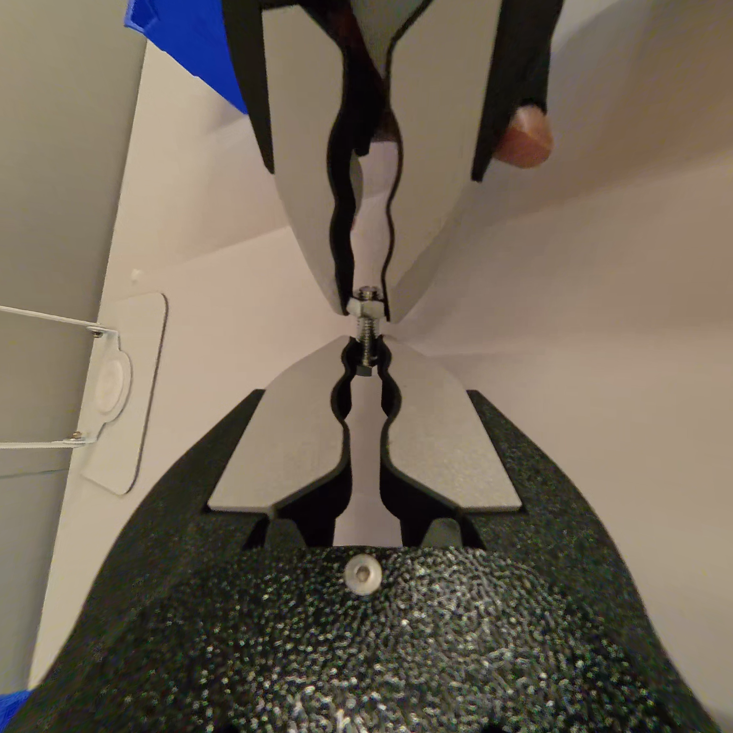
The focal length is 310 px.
> Guess how far the spot at pixel (227,445) is from the lens. I need it in centimeters.
About 7.7 centimetres from the camera.
> Report the point-to-point distance between the spot at pixel (141,204) and the spot at pixel (227,445). I need it in centimeters.
Around 50.6 centimetres.
> The spot at pixel (727,414) is how far from the camera? I need it in centimeters.
11.2 centimetres.
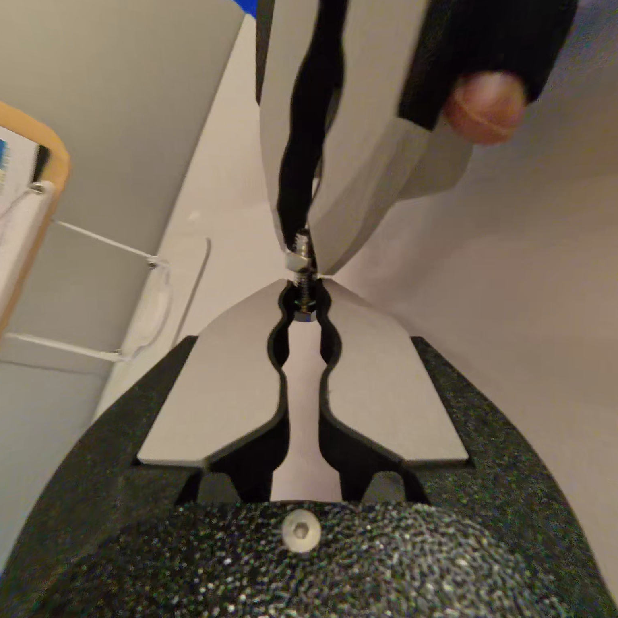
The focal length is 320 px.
> Guess how far the spot at pixel (317,377) is from the lens. I need it in centimeters.
About 20.0 centimetres from the camera.
> Report the point-to-point distance between the spot at pixel (166,481) and the spot at pixel (379,168). I need it in centimeters.
Around 8.8 centimetres.
> The spot at pixel (154,436) is how far from the camera? I need it in centimeters.
6.7 centimetres.
